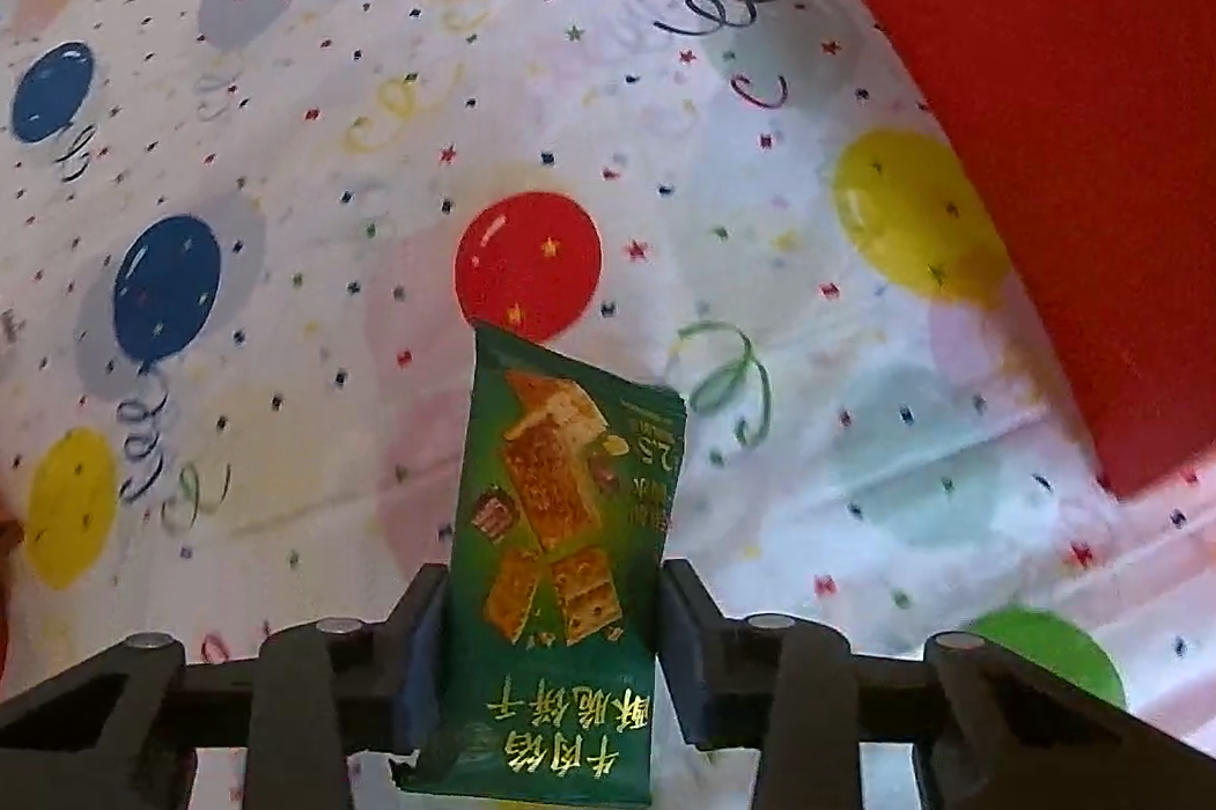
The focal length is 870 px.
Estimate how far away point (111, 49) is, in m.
0.28
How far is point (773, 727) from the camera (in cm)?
7.3
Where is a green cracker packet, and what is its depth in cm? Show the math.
Location: (572, 449)
Edges: (523, 801), (594, 368)
Apparent size = sqrt((594 - 523)^2 + (801 - 368)^2) = 439 px
Real size: about 6.9 cm
Depth = focal length * real size / apparent size = 870 * 6.9 / 439 = 13.7 cm
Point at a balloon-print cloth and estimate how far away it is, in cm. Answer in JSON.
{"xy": [469, 21], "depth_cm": 23.8}
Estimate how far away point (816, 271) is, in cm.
18.8
